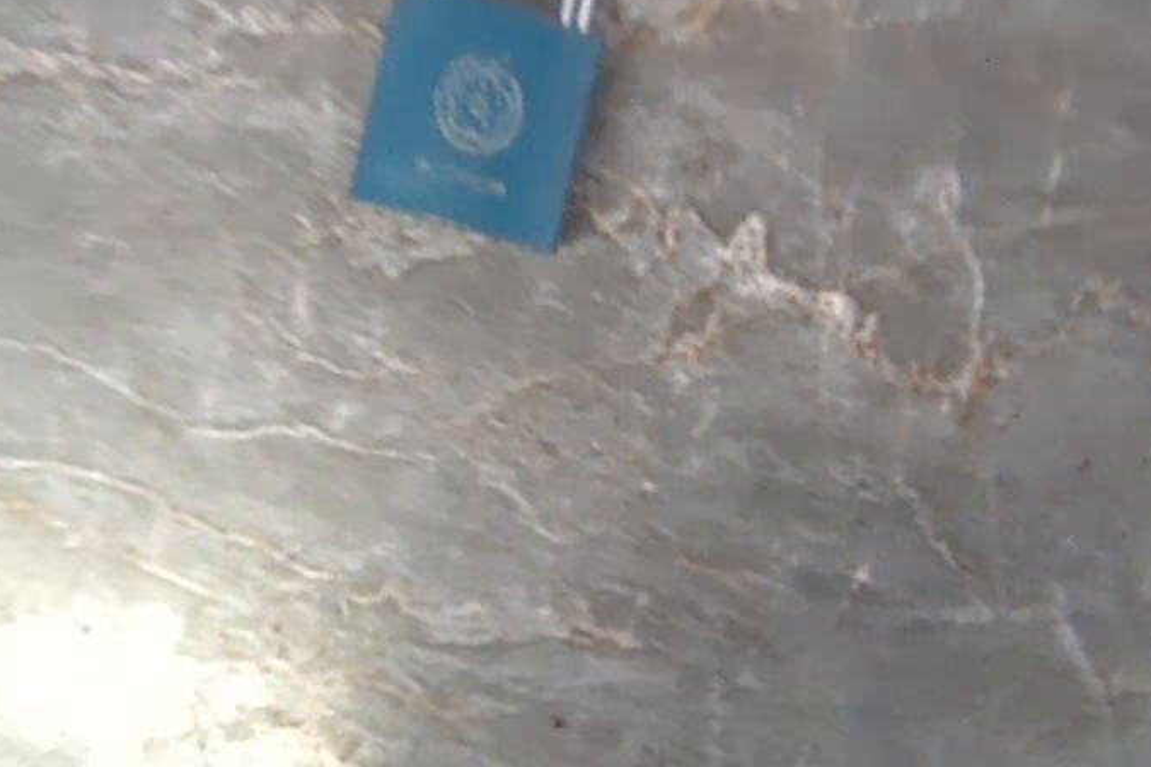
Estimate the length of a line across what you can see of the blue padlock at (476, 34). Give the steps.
Real size ≈ 2.4 cm
Edge pixels: (392, 14), (601, 65)
Apparent size = √((601 − 392)² + (65 − 14)²) = 215 px
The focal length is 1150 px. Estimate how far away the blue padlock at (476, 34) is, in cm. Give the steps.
Depth = focal length × real size ÷ apparent size = 1150 × 2.4 ÷ 215 = 12.8 cm
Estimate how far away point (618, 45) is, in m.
0.14
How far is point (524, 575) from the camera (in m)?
0.14
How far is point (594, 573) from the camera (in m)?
0.14
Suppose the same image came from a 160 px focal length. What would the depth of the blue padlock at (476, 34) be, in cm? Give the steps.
Depth = focal length × real size ÷ apparent size = 160 × 2.4 ÷ 215 = 1.8 cm
